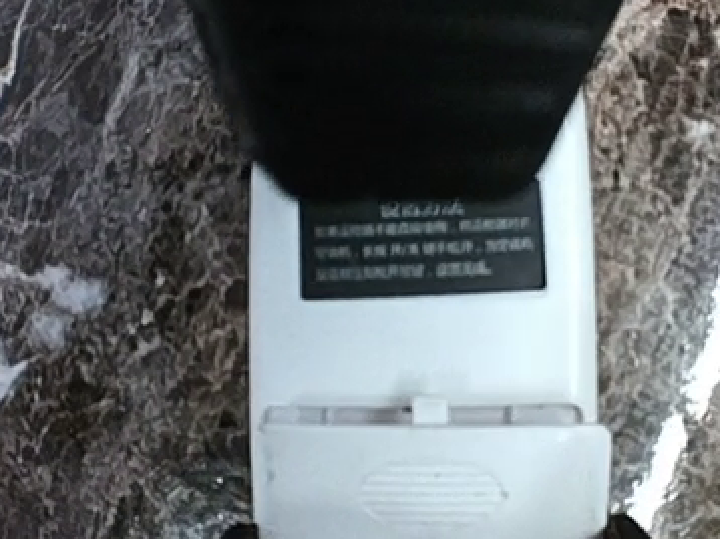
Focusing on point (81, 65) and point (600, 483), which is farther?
point (81, 65)

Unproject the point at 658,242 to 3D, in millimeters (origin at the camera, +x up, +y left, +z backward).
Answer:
(4, -53, -116)

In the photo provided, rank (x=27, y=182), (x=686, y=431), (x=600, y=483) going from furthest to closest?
(x=27, y=182) → (x=686, y=431) → (x=600, y=483)

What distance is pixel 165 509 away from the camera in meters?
0.122

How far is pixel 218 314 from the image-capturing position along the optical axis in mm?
125

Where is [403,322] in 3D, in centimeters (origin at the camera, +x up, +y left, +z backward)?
(-0.8, -0.6, -10.3)

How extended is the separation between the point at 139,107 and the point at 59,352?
51 mm

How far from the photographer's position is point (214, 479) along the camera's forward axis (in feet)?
0.399

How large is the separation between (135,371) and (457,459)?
66 millimetres

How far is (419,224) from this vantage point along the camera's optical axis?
0.339 ft

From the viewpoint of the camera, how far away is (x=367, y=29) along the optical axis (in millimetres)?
32

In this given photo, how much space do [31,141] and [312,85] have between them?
0.405ft

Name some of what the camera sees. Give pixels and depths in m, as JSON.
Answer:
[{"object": "white cover", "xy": [431, 497], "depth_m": 0.090}, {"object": "white remote control", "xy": [425, 336], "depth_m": 0.102}]

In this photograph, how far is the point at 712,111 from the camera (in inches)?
4.60

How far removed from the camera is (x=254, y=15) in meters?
0.030

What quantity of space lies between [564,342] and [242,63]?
79mm

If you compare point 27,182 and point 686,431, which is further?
point 27,182

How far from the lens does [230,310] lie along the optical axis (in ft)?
0.408
